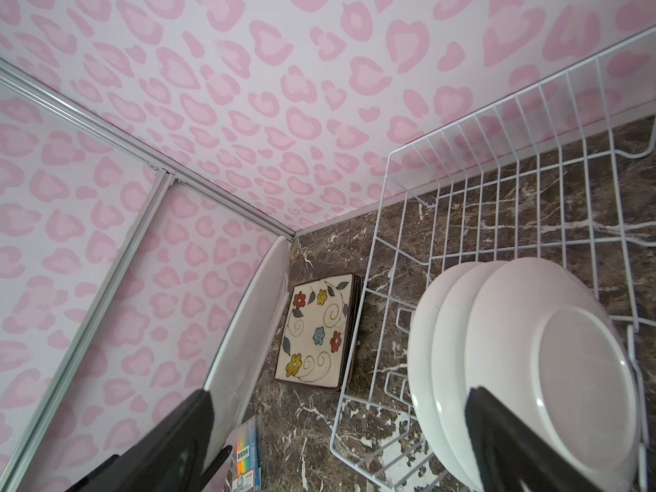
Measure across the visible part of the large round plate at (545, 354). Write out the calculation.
Real size ~ 16.1 cm
Opposite edges: (476, 299), (638, 420)
Size in the image = sqrt((638 - 476)**2 + (420 - 299)**2) = 202 px
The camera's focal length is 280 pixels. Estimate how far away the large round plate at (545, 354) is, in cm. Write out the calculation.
Depth = focal length * real size / size in the image = 280 * 16.1 / 202 = 22.3 cm
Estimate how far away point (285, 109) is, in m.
0.514
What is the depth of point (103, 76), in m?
0.540
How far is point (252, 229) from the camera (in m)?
0.890
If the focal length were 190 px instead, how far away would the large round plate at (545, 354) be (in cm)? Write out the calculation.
Depth = focal length * real size / size in the image = 190 * 16.1 / 202 = 15.1 cm
